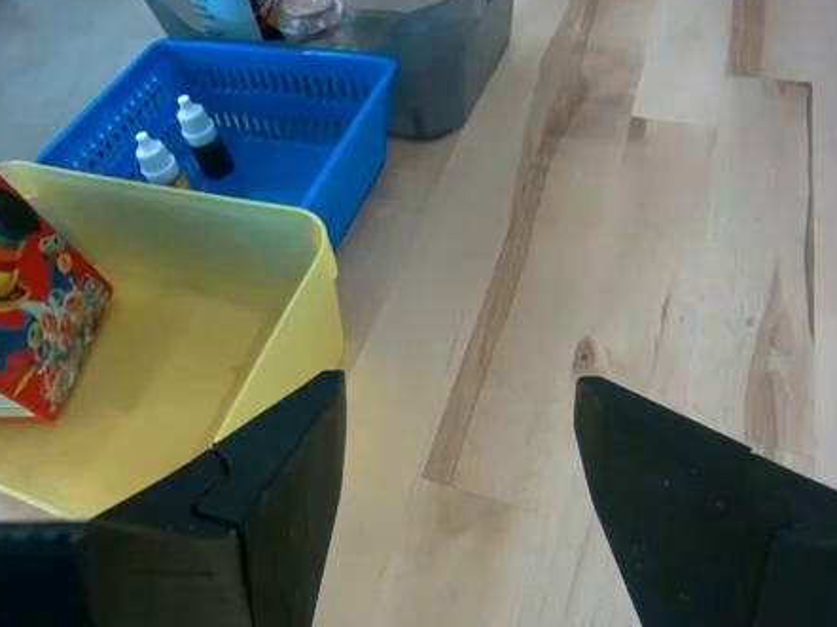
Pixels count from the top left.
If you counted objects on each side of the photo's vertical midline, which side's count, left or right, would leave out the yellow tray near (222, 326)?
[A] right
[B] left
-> A
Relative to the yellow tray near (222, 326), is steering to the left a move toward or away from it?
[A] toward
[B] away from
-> A
